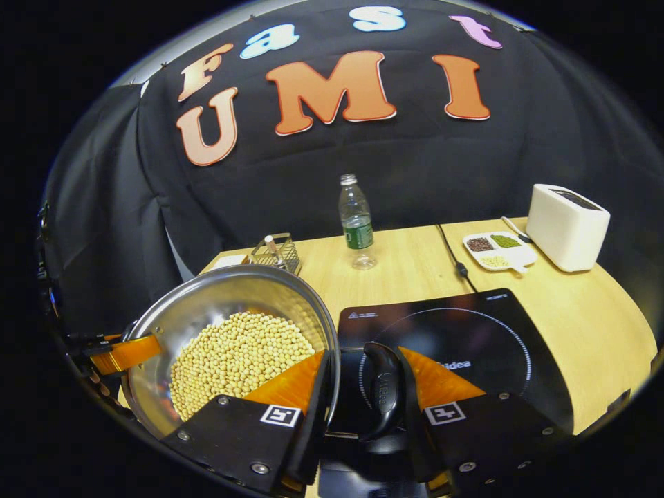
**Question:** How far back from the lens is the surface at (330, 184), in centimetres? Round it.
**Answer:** 64

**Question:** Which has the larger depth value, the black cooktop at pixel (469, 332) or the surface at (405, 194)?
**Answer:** surface at (405, 194)

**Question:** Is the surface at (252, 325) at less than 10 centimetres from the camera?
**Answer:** no

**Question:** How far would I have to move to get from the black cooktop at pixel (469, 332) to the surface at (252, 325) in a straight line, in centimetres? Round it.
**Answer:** 26

